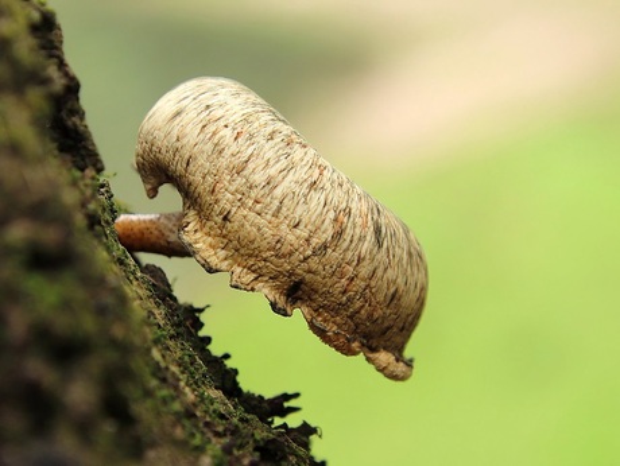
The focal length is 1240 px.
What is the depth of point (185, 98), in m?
0.14
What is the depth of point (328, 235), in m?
0.14
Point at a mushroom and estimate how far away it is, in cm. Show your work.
Pixel: (278, 221)
Opposite edges: (148, 113), (413, 329)
Span in the image = √((413 − 148)² + (329 − 113)²) = 342 px
Actual span ≈ 3.8 cm
Distance from the camera = focal length × actual span / span in the image = 1240 × 3.8 / 342 = 13.8 cm
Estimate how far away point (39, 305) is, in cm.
9.6
